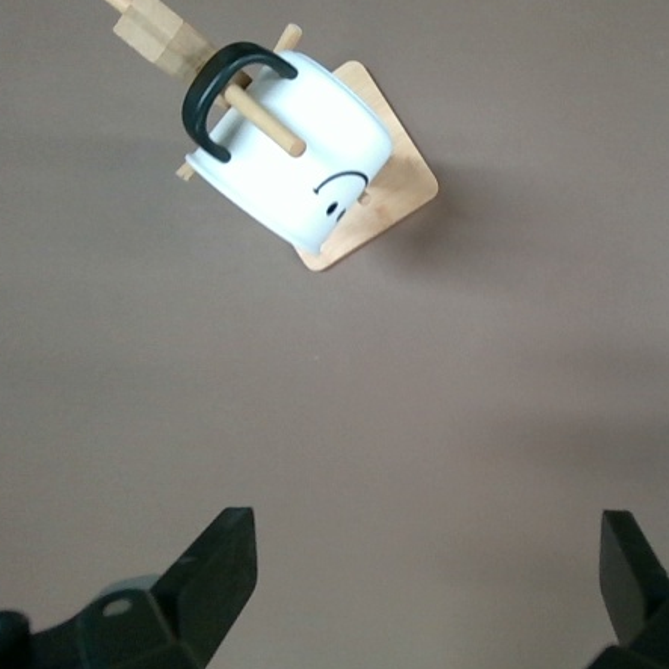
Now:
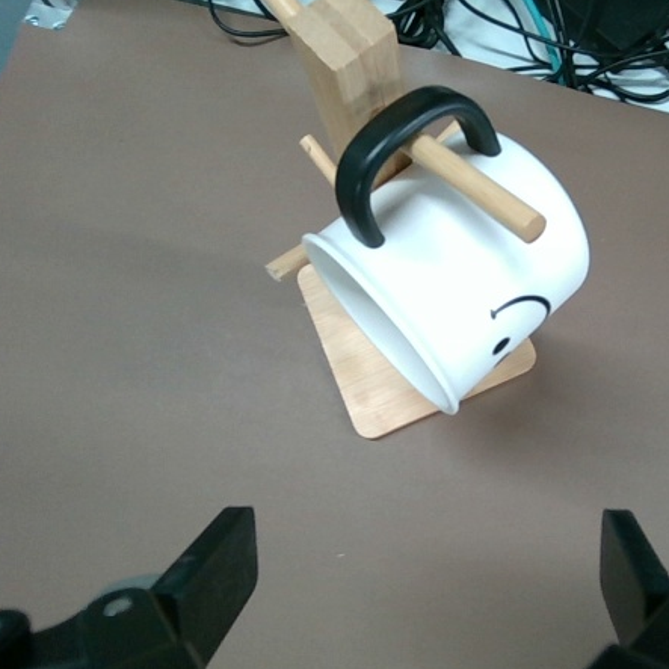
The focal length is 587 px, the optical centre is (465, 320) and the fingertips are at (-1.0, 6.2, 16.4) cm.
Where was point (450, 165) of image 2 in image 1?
[247, 109]
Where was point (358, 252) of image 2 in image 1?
[216, 168]
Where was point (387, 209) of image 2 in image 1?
[230, 131]
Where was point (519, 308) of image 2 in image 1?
[337, 182]
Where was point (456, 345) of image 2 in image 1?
[297, 218]
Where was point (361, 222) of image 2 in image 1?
[209, 150]
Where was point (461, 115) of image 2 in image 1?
[255, 62]
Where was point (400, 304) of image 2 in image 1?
[249, 199]
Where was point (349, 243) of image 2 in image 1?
[209, 162]
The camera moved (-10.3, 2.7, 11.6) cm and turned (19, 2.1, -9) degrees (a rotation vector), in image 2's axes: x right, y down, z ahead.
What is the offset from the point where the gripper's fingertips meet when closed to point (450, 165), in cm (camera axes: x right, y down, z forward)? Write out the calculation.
Same point in image 1: (247, 109)
Lens distortion: small
Corrected for the turn = (247, 109) rotated by (-19, -2.1, 9) degrees = (257, 279)
Shift in x = 257 - 450 = -193 px
Pixels from centre = 257 - 465 = -208 px
Depth = (focal length * move right - pixels from centre * move ahead) / shift = (587 * (-10.3) - (-208) * 11.6) / (-193) = (-6046.1 - (-2412.8)) / (-193) = -3633.3 / (-193) = 18.8 cm
Right of the camera = (x - centre x) * depth / focal length = (450 - 465) * 18.8 / 587 = -0.5 cm
Down from the camera = (y - centre y) * depth / focal length = (165 - 320) * 18.8 / 587 = -5.0 cm
Offset = (right, down, depth) - fingertips = (-0.5, -5.0, 18.8) - (-1.0, 6.2, 16.4) = (0.5, -11.2, 2.4) cm
Would the fingertips close on that exact spot? no
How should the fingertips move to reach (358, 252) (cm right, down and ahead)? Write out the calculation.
Same point in image 1: (216, 168)
Lens distortion: small
Corrected for the turn = (216, 168) rotated by (-19, -2.1, 9) degrees = (212, 327)
Shift in x = 212 - 358 = -146 px
Pixels from centre = 212 - 465 = -253 px
Depth = (focal length * move right - pixels from centre * move ahead) / shift = (587 * (-10.3) - (-253) * 11.6) / (-146) = (-6046.1 - (-2934.8)) / (-146) = -3111.3 / (-146) = 21.3 cm
Right of the camera = (x - centre x) * depth / focal length = (358 - 465) * 21.3 / 587 = -3.9 cm
Down from the camera = (y - centre y) * depth / focal length = (252 - 320) * 21.3 / 587 = -2.5 cm
Offset = (right, down, depth) - fingertips = (-3.9, -2.5, 21.3) - (-1.0, 6.2, 16.4) = (-2.9, -8.7, 4.9) cm
Would the fingertips close on that exact spot? no
